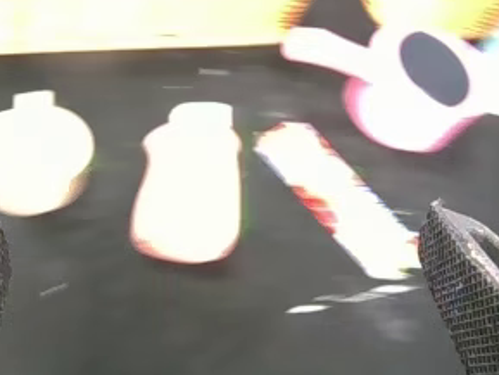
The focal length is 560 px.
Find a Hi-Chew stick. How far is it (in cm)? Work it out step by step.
Pixel: (342, 203)
Endpoints: (271, 129), (406, 270)
Size in pixels = √((406 - 271)² + (270 - 129)²) = 195 px
Physical size ≈ 14.0 cm
Distance from the camera = focal length · physical size / size in pixels = 560 · 14.0 / 195 = 40.2 cm
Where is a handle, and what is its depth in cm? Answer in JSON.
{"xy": [311, 45], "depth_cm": 38.1}
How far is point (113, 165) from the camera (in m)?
0.370
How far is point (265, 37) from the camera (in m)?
0.462
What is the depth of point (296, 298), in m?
0.359
